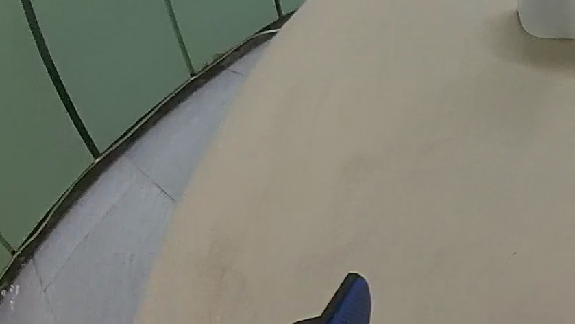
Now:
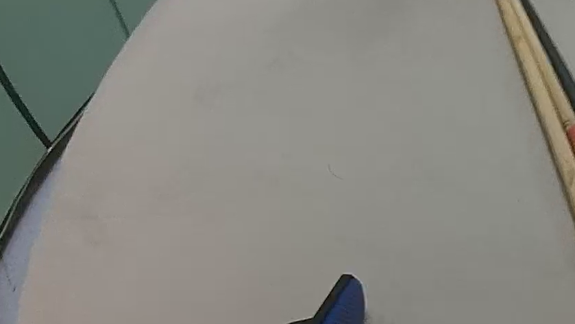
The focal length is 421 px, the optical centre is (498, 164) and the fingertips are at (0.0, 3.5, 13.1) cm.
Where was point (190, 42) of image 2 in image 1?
[329, 109]
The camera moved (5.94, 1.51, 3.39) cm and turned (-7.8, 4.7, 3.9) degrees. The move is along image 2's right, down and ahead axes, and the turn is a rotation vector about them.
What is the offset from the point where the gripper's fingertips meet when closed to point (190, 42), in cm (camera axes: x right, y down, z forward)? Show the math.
Match in image 1: (329, 109)
Lens distortion: too large to triangulate
Estimated depth ~ 20.7 cm
Right of the camera ~ -19.7 cm
Down from the camera ~ -7.8 cm
Offset = (right, down, depth) - fingertips = (-19.7, -7.8, 20.7) - (0.0, 3.5, 13.1) = (-19.7, -11.3, 7.6) cm
Between the fingers? no
